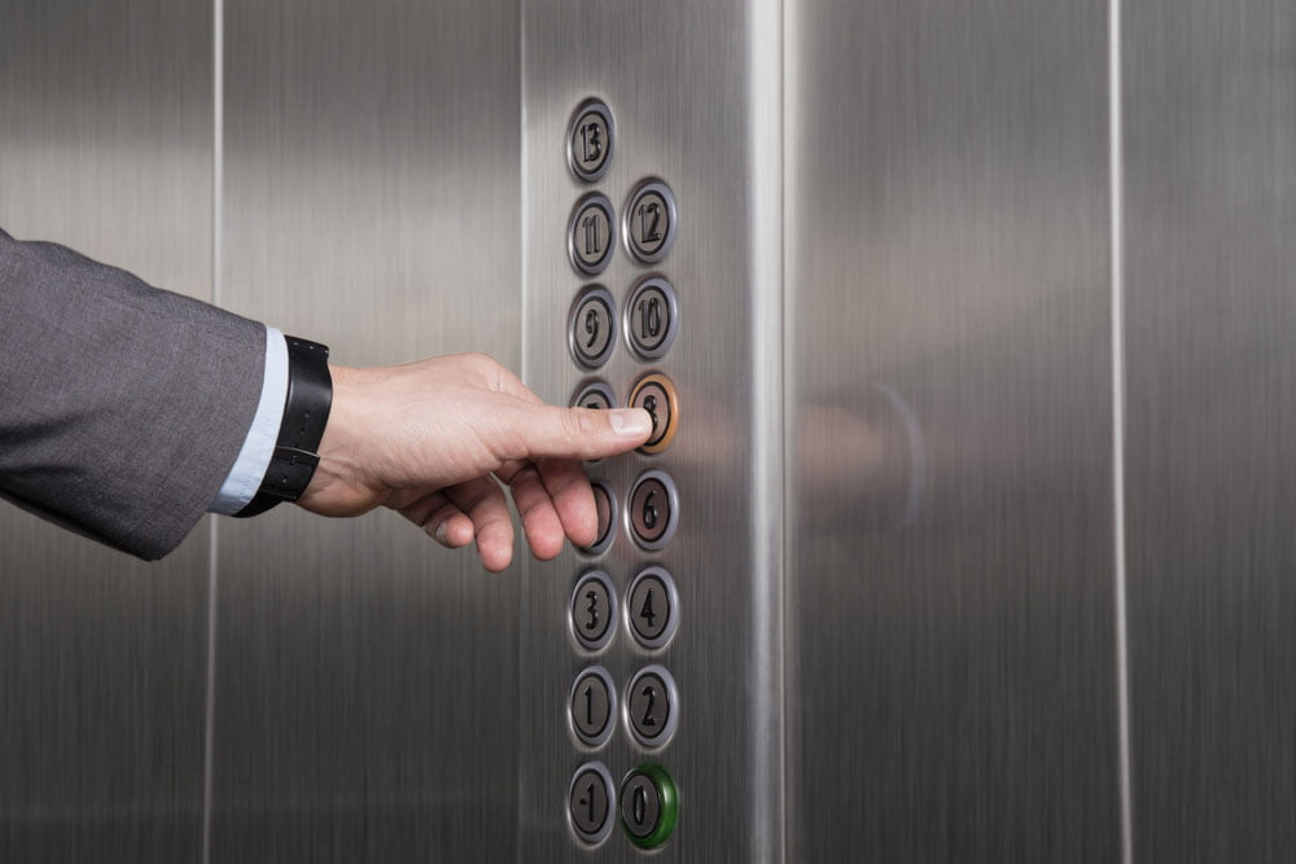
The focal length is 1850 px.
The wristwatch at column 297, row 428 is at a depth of 0.722m.
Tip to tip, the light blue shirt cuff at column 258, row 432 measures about 0.073m.
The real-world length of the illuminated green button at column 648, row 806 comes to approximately 0.033m.
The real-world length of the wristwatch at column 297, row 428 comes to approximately 0.069m.
